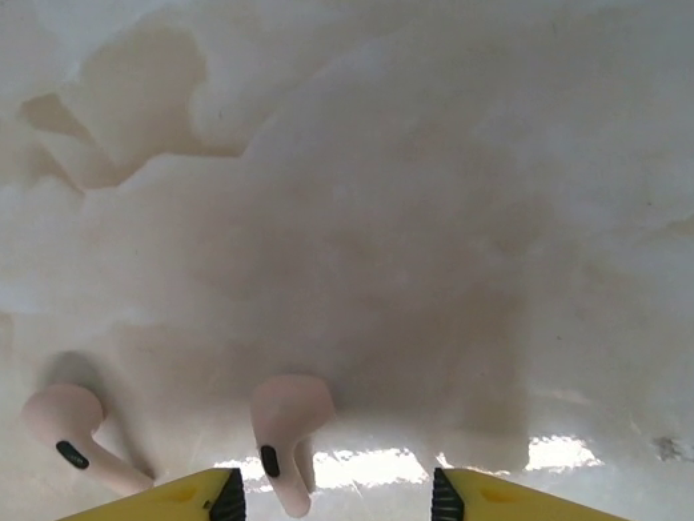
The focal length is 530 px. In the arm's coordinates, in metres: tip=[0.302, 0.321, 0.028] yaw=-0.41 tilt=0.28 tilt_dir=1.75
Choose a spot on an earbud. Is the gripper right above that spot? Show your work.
Earbud: pixel (292, 404)
Where the gripper would land: (352, 443)
Offset right in the picture ≈ -0.011 m
Offset up in the picture ≈ 0.011 m
Picture right, in the arm's axes = (cos(yaw), sin(yaw)) = (cos(-0.41), sin(-0.41)) = (0.917, -0.399)
Picture up, in the arm's axes = (-sin(yaw), cos(yaw)) = (0.399, 0.917)
Move = offset right × picture right + offset up × picture up = -0.011 × (0.917, -0.399) + 0.011 × (0.399, 0.917) = (-0.006, 0.014) m
Goal = tip + move = (0.302, 0.321) + (-0.006, 0.014) = (0.296, 0.335) m
Length of the move = √((-0.006)² + 0.014²) = 0.015 m
Lined up (within 0.02 m)? 0.015 < 0.02, so yes
